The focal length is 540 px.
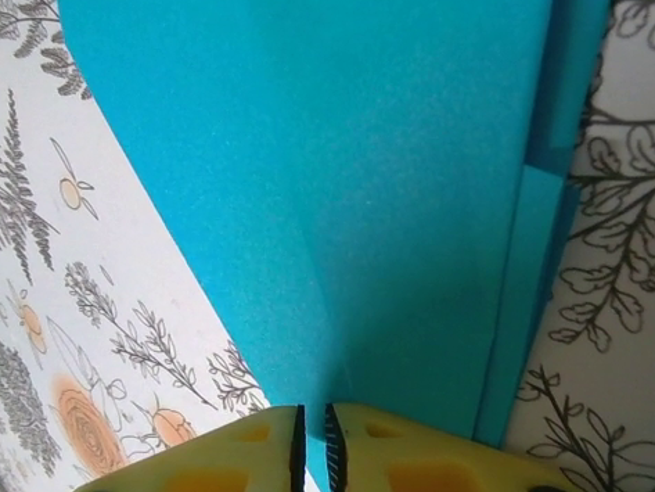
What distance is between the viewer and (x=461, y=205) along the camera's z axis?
0.209 feet

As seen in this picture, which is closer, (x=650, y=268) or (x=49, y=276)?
(x=650, y=268)

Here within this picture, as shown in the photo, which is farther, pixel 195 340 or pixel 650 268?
pixel 195 340

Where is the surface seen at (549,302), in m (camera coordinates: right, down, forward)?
(0.026, 0.007, 0.065)

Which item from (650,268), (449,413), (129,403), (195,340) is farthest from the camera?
(129,403)

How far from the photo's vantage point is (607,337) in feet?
0.204

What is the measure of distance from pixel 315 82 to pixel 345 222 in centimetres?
1.9

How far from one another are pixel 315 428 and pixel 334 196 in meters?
0.046

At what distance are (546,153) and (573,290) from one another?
1.7cm

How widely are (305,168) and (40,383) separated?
161mm

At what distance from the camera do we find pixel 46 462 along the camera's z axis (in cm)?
21.7

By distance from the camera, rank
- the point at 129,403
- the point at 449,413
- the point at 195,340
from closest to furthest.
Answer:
the point at 449,413 < the point at 195,340 < the point at 129,403

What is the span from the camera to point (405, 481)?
0.238 feet

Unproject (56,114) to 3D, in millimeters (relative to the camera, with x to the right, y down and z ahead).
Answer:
(-62, -30, 120)

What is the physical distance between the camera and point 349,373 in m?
0.086

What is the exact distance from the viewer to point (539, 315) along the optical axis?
66mm

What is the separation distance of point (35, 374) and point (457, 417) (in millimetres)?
167

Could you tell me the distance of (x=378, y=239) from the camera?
0.073 metres

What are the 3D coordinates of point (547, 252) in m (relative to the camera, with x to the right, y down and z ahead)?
(0.025, 0.001, 0.061)

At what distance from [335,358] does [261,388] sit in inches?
1.08

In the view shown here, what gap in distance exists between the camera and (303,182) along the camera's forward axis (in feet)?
0.254

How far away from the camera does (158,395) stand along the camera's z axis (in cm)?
13.5

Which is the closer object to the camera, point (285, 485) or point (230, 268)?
point (285, 485)
